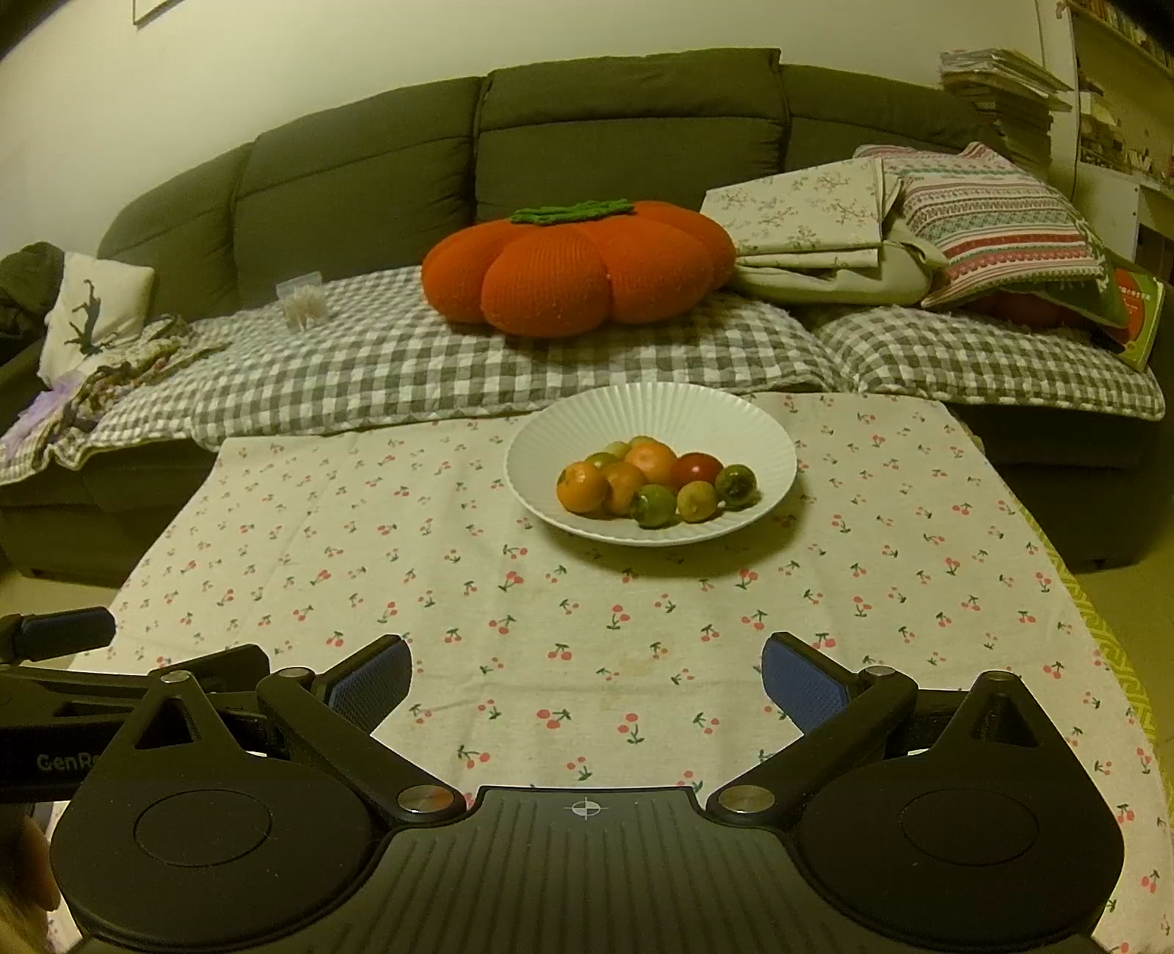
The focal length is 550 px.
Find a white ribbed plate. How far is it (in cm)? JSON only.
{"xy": [723, 425], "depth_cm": 43.5}
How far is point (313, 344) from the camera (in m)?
0.59
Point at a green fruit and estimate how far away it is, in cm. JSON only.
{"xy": [654, 505], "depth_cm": 34.1}
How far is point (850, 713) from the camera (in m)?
0.07
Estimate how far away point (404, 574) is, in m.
0.37
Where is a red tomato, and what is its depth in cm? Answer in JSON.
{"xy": [695, 465], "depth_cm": 36.7}
